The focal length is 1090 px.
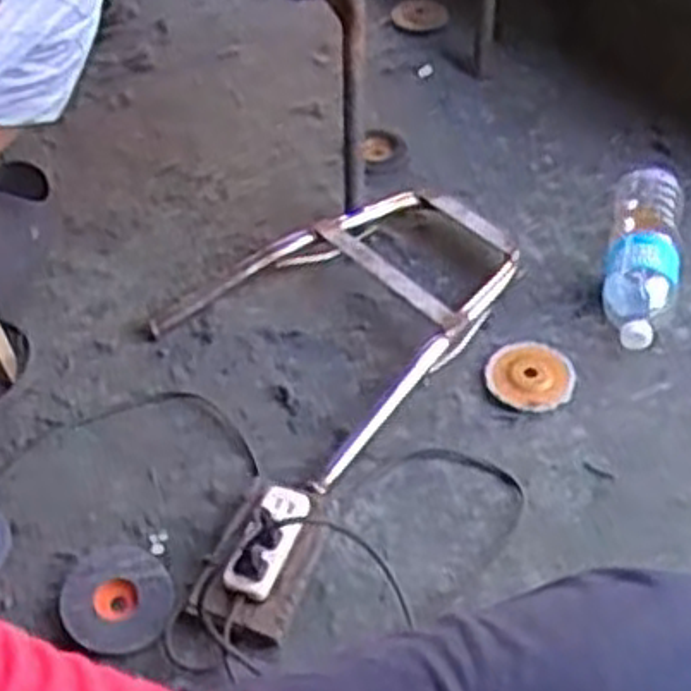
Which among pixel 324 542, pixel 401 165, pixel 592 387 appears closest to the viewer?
pixel 324 542

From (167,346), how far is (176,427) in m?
0.12

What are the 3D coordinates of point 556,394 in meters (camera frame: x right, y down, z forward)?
(0.222, 0.051, 1.148)

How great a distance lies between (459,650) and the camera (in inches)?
16.64

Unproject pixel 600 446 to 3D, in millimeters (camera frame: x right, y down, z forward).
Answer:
(259, 102, 1109)

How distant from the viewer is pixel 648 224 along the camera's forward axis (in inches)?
47.91

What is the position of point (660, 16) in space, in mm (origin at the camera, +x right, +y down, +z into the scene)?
(407, -424, 1390)

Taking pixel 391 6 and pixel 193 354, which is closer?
pixel 193 354

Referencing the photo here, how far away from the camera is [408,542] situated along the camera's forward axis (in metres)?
1.04

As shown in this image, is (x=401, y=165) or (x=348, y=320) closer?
(x=348, y=320)

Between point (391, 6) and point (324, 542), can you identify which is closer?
point (324, 542)

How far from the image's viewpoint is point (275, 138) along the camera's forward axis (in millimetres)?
1460

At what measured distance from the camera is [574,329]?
120.1 centimetres

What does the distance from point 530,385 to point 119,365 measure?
1.491 ft

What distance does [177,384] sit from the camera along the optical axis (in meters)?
1.19

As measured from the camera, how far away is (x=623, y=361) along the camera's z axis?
1.18 m

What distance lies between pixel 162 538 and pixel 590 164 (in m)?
0.73

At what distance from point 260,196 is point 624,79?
49.6cm

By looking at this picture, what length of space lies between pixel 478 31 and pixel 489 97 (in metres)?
0.10

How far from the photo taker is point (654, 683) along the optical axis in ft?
1.35

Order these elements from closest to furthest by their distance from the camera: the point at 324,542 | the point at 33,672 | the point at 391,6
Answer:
the point at 33,672, the point at 324,542, the point at 391,6

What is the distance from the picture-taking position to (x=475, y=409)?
1145mm

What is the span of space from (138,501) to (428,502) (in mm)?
290
